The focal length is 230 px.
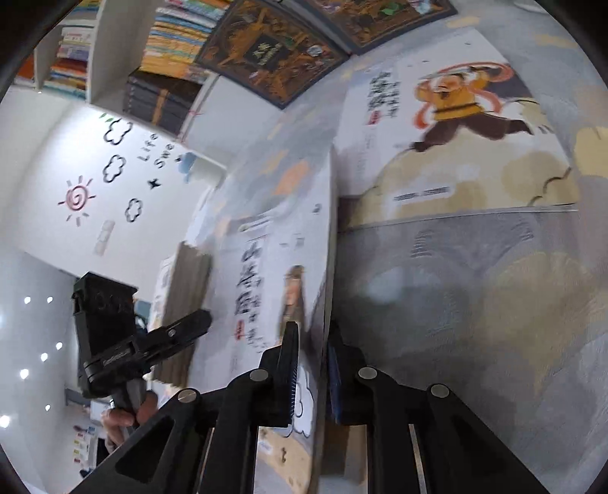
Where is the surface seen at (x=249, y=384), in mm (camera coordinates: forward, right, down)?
(76, -20, 41)

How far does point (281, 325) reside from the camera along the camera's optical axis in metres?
0.159

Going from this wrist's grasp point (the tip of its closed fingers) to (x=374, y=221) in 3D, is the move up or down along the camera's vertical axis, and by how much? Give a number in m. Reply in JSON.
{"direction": "up", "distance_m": 0.064}

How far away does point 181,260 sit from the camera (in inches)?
13.01

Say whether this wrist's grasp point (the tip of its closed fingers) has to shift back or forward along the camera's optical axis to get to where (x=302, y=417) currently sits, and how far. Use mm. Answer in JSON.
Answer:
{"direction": "back", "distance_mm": 20}

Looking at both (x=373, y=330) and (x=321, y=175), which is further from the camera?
(x=321, y=175)

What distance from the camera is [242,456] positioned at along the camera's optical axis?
0.044m

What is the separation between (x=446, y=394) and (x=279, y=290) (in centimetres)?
13.8

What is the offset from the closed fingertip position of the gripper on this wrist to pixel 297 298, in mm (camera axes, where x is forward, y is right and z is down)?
(26, -7, -17)

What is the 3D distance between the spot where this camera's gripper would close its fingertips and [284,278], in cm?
6.0

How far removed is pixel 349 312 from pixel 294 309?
0.043 metres

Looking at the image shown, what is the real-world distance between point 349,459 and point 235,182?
479mm

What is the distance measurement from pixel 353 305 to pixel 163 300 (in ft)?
1.023

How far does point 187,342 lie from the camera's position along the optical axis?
0.190 metres

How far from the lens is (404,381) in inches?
3.38

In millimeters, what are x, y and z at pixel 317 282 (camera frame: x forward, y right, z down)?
(143, 7, 8)

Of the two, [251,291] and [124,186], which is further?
[124,186]

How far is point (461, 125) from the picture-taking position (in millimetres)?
92

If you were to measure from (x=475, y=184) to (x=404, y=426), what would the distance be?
10.6 centimetres

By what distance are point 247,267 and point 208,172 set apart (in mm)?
489

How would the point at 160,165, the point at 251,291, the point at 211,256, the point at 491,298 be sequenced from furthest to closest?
the point at 160,165
the point at 211,256
the point at 251,291
the point at 491,298

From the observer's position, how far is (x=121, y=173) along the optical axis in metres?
1.249

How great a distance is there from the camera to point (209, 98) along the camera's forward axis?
0.414 m

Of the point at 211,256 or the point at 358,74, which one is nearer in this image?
the point at 358,74

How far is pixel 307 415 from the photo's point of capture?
10.8 centimetres

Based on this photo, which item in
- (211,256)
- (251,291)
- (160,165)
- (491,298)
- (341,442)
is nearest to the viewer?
(491,298)

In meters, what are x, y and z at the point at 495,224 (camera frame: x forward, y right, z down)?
(0.074, 0.080, -0.019)
